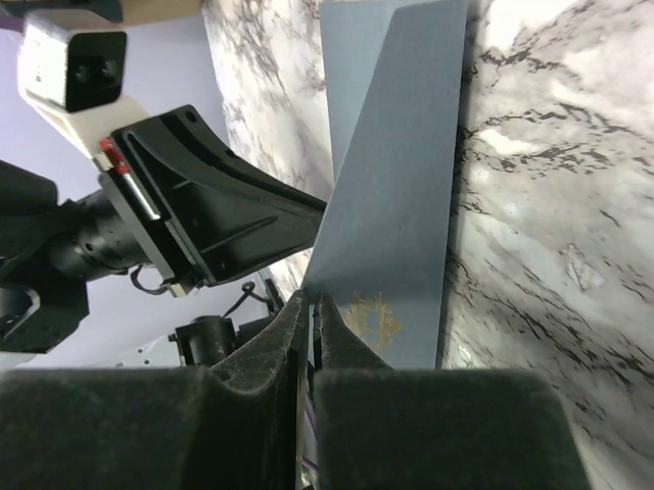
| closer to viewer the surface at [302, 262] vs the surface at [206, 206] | surface at [206, 206] |
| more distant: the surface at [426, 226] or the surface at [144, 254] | surface at [144, 254] |
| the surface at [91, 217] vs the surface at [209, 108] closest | surface at [91, 217] |
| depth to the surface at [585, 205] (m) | 0.089 |
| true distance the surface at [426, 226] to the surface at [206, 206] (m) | 0.139 |
